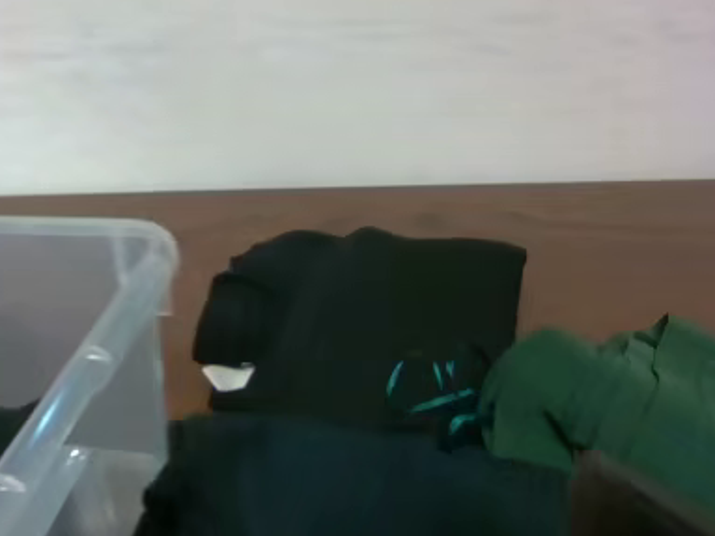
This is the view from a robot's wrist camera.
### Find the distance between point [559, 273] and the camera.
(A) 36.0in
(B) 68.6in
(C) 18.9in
C

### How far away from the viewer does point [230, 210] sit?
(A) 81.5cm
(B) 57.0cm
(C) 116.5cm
B

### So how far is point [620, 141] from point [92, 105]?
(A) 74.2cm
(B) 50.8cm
B

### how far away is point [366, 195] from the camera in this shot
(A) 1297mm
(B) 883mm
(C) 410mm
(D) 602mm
D

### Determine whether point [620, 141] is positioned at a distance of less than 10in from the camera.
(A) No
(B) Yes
A

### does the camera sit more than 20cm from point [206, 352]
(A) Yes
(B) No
A

